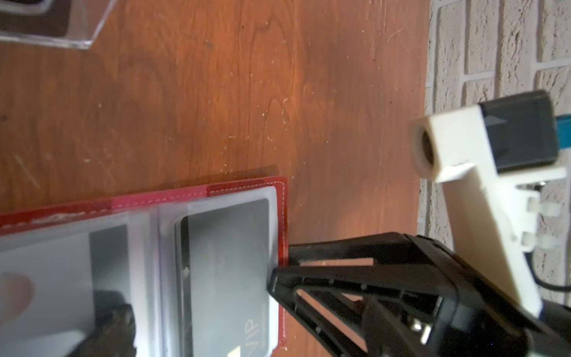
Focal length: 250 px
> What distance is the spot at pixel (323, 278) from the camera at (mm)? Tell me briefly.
137 mm from the camera.
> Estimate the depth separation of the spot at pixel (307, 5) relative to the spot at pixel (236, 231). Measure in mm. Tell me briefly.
The spot at pixel (307, 5) sits 57 mm further back.
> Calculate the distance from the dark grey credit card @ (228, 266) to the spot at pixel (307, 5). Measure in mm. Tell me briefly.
They're about 175 mm apart.
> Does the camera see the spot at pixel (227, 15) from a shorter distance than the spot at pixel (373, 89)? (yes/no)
yes
